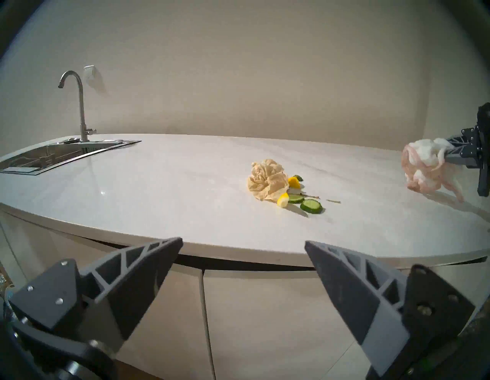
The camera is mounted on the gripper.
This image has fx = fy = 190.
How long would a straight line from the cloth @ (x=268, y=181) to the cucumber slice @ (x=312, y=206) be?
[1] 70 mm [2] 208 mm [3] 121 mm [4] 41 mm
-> [1]
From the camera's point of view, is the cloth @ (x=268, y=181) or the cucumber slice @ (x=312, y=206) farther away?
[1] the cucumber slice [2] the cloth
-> [2]
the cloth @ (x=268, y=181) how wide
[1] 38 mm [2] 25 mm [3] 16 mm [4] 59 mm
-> [4]
